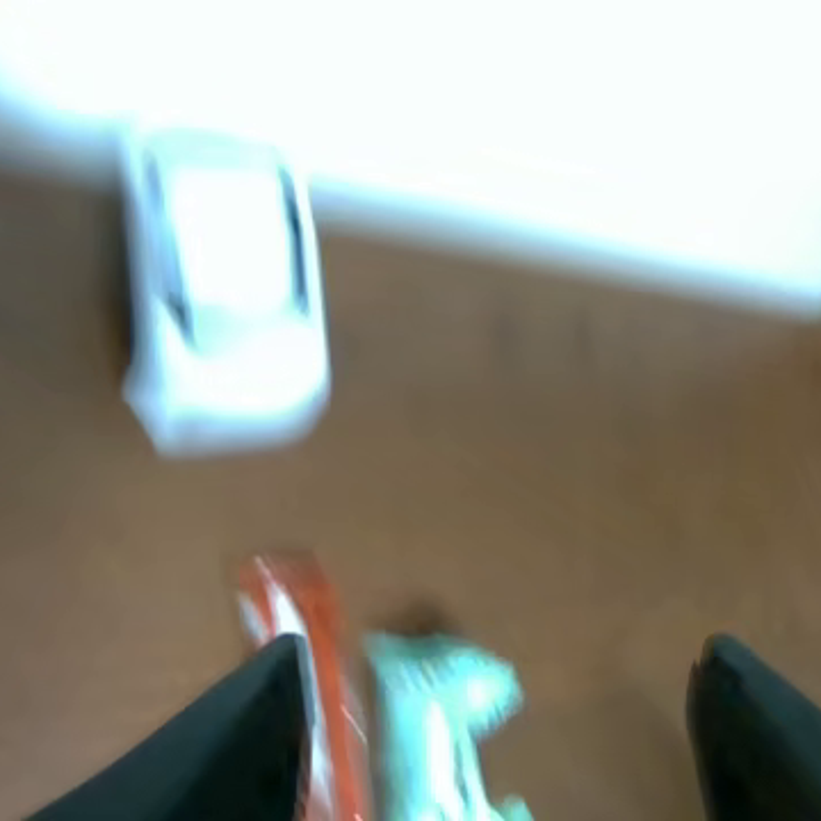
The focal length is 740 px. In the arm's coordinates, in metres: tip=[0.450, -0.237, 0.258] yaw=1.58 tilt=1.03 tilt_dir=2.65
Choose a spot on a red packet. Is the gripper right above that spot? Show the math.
Red packet: at (283, 589)
Where the gripper would land: (64, 697)
Offset right in the image: about 0.086 m
Offset up in the image: about 0.053 m
Image right, in the arm's axes = (cos(yaw), sin(yaw)) = (cos(1.58), sin(1.58)) = (-0.009, 1.000)
Image up, in the arm's axes = (-sin(yaw), cos(yaw)) = (-1.000, -0.009)
Move = offset right * image right + offset up * image up = 0.086 * (-0.009, 1.000) + 0.053 * (-1.000, -0.009) = (-0.054, 0.086) m
New position = tip + move = (0.450, -0.237) + (-0.054, 0.086) = (0.396, -0.151) m
Distance to move = sqrt((-0.054)^2 + 0.086^2) = 0.102 m
Lined up (within 0.02 m)? 0.102 >= 0.02, so no
